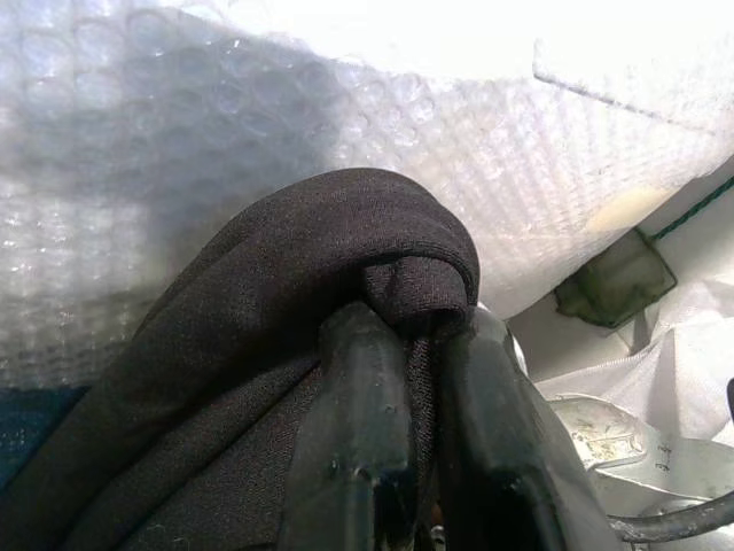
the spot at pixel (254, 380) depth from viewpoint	10.1 centimetres
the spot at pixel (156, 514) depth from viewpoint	11.5 centimetres
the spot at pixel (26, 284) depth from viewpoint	11.9 centimetres
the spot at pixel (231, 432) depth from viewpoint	10.6 centimetres
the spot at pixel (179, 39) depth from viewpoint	9.0 centimetres
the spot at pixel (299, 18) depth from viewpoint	9.7 centimetres
